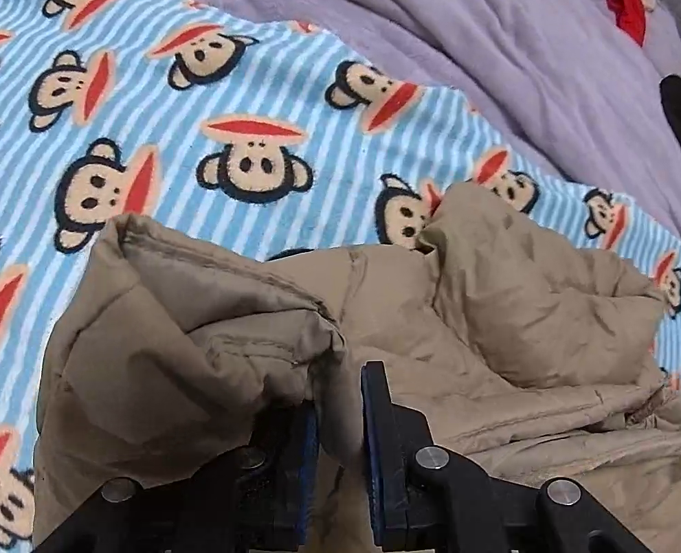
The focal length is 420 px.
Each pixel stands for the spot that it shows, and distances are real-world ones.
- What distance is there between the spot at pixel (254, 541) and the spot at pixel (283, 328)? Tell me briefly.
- 2.3 inches or so.
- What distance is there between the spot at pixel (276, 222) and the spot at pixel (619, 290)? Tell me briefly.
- 11.6 inches or so.
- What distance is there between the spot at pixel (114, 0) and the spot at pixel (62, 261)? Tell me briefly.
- 9.8 inches or so.
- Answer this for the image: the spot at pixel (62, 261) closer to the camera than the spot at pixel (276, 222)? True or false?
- true
